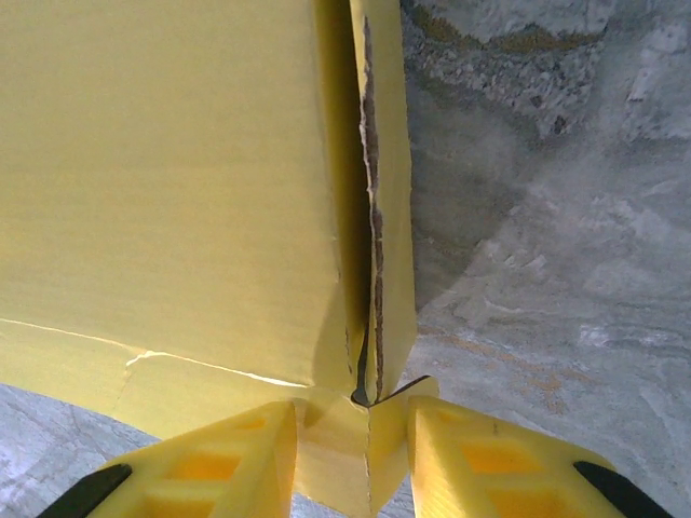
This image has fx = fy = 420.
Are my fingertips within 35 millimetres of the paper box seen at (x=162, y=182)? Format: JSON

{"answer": false}

